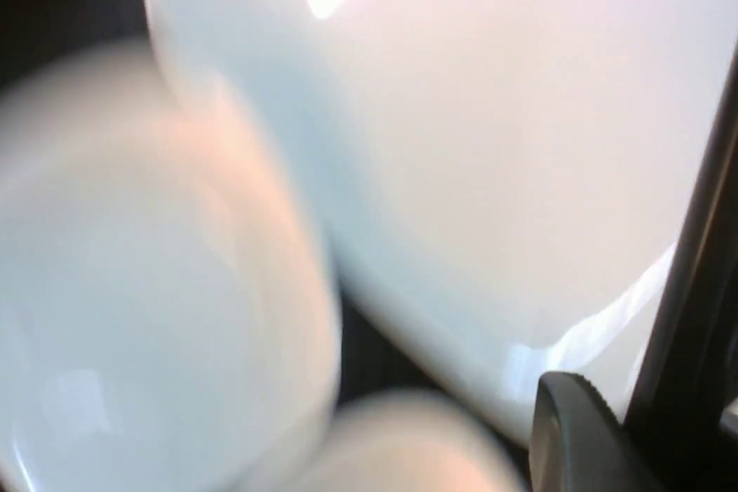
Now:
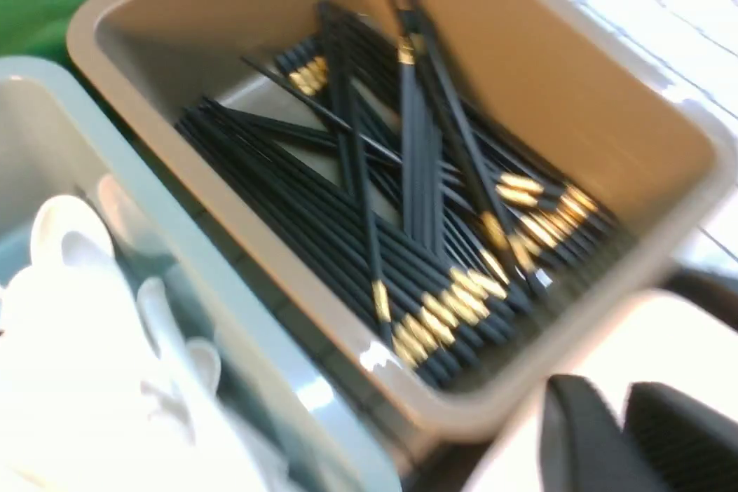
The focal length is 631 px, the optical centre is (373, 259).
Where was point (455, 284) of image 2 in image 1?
out of view
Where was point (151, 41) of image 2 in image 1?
out of view
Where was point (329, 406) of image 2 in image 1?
out of view
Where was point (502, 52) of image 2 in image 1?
out of view
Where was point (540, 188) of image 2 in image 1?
out of view
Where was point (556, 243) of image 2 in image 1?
out of view
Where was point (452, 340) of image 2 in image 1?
out of view
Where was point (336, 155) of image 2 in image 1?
out of view
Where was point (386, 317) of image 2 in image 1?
out of view
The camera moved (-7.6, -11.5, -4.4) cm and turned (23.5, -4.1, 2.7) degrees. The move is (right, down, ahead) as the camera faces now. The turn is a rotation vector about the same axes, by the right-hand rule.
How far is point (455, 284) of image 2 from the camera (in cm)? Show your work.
In image 1: out of view, so can't triangulate
Depth by eye ≈ 35.4 cm
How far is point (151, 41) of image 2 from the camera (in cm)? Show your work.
In image 1: out of view, so can't triangulate
Depth by eye ≈ 35.6 cm
